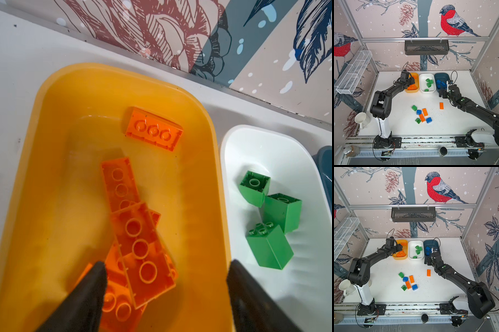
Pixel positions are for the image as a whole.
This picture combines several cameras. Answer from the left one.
depth of the spot at <204, 55> (mm): 309
estimated depth of the spot at <206, 129> (mm): 200
distance camera to the orange tub at <62, 144> (mm): 189
the spot at <113, 291> range from camera (mm): 166
